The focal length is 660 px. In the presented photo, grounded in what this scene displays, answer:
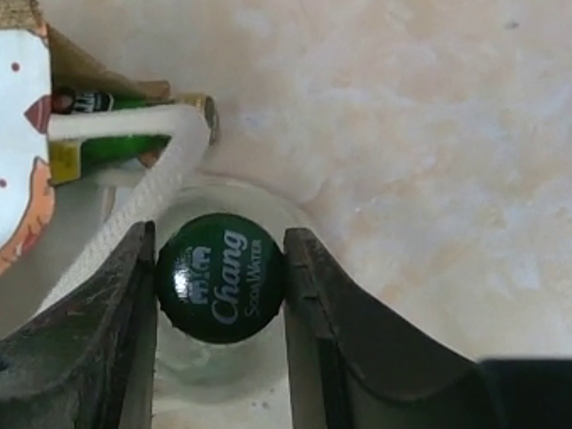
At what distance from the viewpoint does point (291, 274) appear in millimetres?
117

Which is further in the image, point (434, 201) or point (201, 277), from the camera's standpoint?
point (434, 201)

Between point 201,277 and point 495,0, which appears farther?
point 495,0

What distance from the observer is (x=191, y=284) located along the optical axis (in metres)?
0.134

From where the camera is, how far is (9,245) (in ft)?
0.845

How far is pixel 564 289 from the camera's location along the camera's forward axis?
0.980ft

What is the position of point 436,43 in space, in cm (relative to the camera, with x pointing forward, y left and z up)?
(33.1, -7.6, 8.7)

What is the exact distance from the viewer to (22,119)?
253 millimetres

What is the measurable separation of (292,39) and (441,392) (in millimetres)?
324

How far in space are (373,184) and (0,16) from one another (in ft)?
0.606

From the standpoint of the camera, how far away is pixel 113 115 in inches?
9.44

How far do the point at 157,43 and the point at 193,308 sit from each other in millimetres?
270

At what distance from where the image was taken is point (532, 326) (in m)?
0.299

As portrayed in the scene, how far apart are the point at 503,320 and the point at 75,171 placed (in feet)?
0.695

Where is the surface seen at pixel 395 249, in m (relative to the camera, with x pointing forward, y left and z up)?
(0.319, -0.051, -0.016)

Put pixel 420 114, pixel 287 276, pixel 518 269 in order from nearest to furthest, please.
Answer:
1. pixel 287 276
2. pixel 518 269
3. pixel 420 114

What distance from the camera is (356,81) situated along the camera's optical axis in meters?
0.338

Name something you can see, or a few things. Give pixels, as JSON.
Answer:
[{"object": "clear glass bottle", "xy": [221, 281]}]
